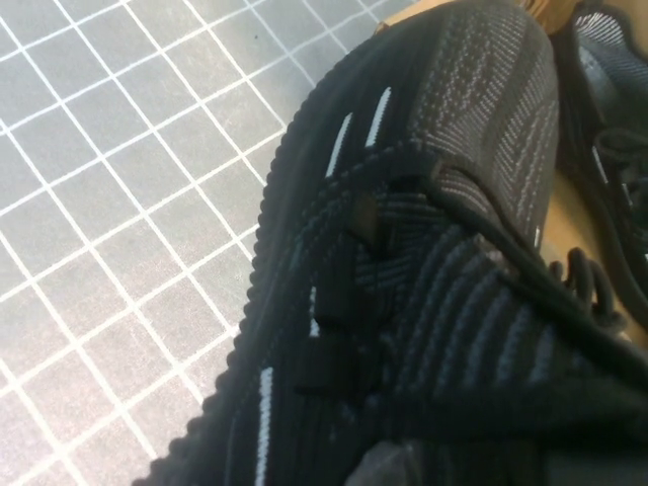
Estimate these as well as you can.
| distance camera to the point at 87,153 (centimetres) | 40.5 |
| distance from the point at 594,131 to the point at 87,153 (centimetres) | 33.3 |
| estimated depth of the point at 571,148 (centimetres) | 42.1 |
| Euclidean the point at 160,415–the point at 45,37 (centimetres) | 27.1 |
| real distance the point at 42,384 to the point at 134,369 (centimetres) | 5.1 |
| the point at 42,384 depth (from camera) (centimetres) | 35.7 |
